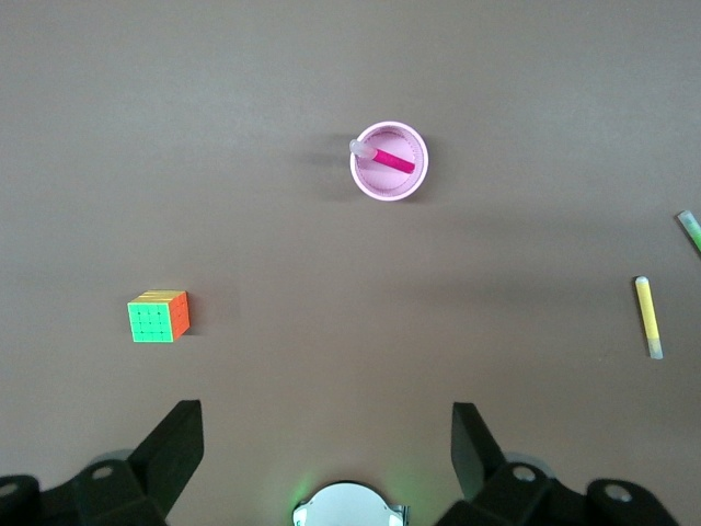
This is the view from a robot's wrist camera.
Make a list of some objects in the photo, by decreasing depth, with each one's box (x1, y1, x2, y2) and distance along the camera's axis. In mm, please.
- yellow marker: [635, 276, 663, 359]; 600 mm
- rubik's cube: [128, 290, 189, 343]; 588 mm
- pink cup: [350, 122, 428, 202]; 583 mm
- pink marker: [350, 139, 415, 174]; 475 mm

